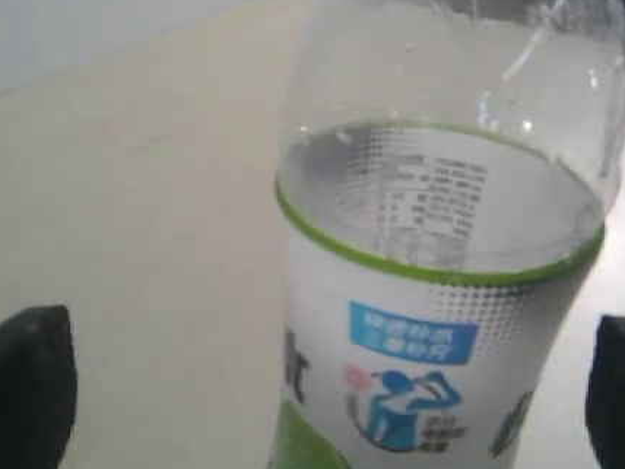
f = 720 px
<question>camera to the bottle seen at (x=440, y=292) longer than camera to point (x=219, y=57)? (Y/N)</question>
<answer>N</answer>
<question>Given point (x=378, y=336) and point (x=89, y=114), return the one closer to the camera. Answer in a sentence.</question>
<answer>It looks like point (x=378, y=336) is nearer.</answer>
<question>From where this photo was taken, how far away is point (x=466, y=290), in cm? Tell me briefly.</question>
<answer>12.3 cm, roughly.</answer>
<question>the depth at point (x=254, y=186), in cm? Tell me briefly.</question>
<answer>Close to 42.8 cm.</answer>
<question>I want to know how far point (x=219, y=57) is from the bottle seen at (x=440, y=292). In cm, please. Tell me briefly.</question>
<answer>~53.0 cm</answer>
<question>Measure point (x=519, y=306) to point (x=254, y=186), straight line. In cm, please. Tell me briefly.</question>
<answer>Looks like 31.3 cm.</answer>
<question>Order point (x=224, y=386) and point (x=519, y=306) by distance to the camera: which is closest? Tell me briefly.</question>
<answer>Point (x=519, y=306), I think.</answer>
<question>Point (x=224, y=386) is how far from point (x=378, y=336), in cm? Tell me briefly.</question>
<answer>approx 17.0 cm</answer>
